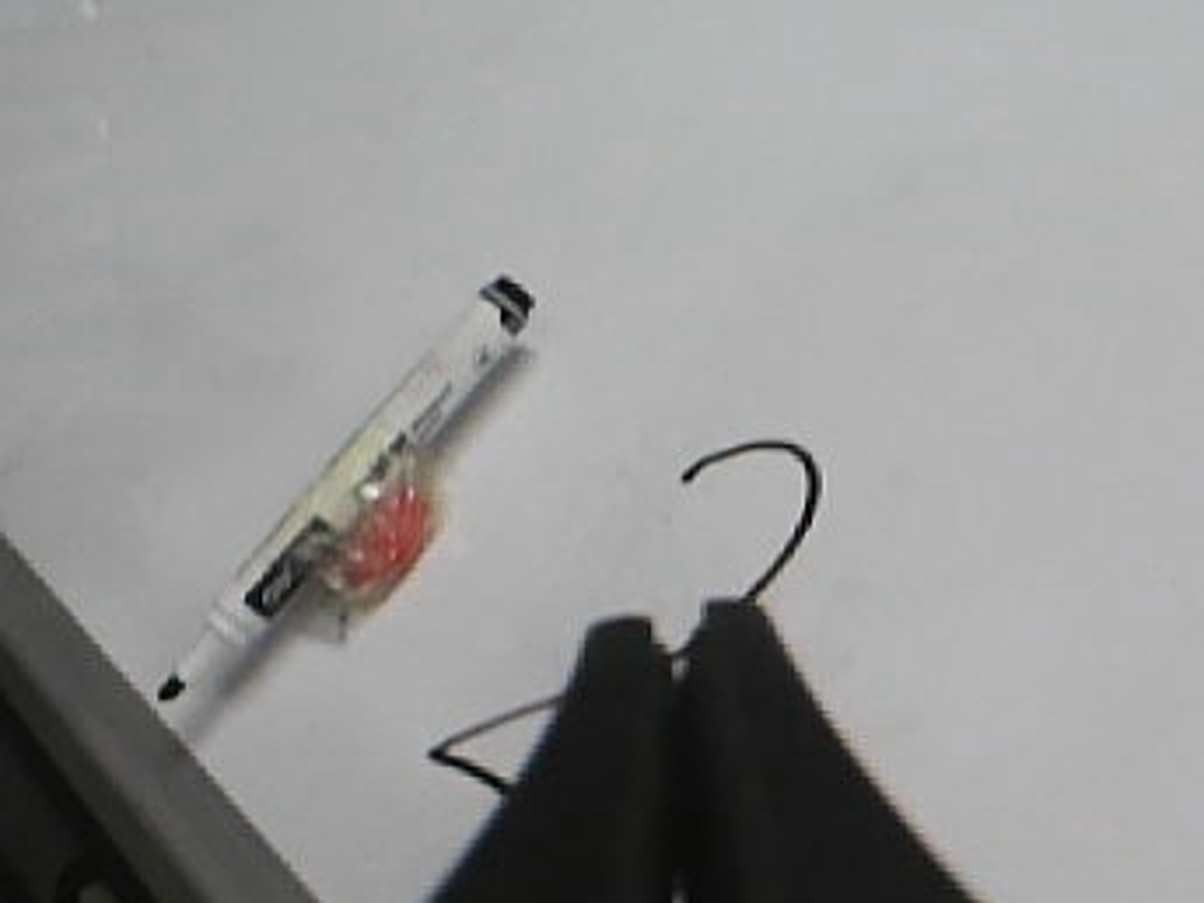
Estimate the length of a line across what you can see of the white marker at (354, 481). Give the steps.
Real span ~ 13.6 cm
Endpoints: (165, 698), (524, 288)
Apparent span = sqrt((524 - 165)**2 + (698 - 288)**2) = 545 px
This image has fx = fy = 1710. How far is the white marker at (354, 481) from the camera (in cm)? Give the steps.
Depth = focal length * real span / apparent span = 1710 * 13.6 / 545 = 42.7 cm
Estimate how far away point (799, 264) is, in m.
0.440
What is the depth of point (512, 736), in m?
0.393
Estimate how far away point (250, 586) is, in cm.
42.9
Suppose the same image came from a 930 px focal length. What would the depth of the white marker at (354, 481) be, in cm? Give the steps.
Depth = focal length * real span / apparent span = 930 * 13.6 / 545 = 23.2 cm
